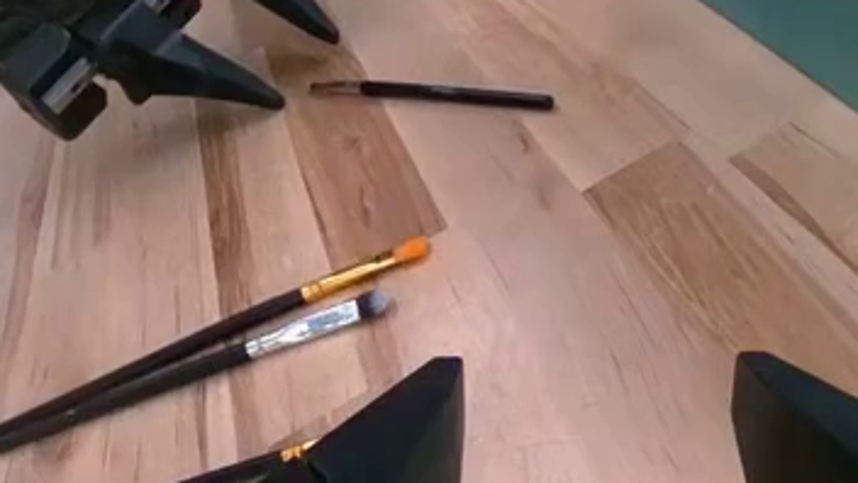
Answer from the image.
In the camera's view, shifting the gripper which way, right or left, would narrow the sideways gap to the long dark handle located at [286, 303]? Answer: left
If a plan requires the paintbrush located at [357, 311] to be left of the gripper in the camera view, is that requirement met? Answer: yes
